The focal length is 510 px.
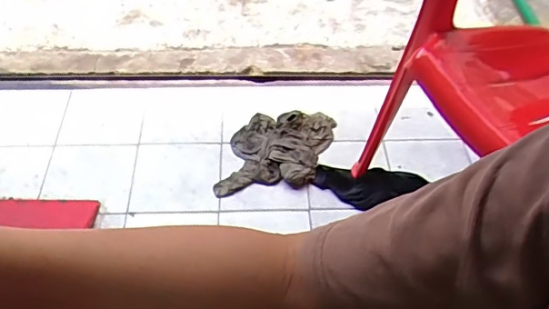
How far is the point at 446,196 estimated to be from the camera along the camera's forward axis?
0.304 metres

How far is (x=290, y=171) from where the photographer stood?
3.834 ft

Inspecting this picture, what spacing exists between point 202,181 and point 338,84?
1.731ft

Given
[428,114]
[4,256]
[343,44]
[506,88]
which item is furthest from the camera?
[343,44]

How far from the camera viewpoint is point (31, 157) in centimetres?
120.5

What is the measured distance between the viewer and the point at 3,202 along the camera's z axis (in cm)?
113.0

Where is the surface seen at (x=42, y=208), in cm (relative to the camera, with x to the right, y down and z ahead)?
(-50.6, 11.8, 111.5)

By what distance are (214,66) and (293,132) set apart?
42.3 cm

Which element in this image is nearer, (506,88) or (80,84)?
(506,88)

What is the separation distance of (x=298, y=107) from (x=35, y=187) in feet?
2.391

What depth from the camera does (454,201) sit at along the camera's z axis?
29.9 cm

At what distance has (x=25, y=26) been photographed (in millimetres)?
1653

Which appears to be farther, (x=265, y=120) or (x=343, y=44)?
(x=343, y=44)

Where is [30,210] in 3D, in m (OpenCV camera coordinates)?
(-0.531, 0.122, 1.114)

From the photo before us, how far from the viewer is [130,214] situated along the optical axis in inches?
44.16

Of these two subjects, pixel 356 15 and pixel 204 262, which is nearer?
pixel 204 262

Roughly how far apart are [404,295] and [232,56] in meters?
1.327

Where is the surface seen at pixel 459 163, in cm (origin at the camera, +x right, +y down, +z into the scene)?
(44.1, 2.1, 122.0)

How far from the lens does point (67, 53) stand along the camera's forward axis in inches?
62.79

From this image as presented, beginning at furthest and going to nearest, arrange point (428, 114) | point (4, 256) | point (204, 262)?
1. point (428, 114)
2. point (204, 262)
3. point (4, 256)

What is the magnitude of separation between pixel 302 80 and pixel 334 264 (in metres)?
1.192

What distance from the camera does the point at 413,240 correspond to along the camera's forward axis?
0.303 m

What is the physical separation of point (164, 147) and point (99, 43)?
611 millimetres
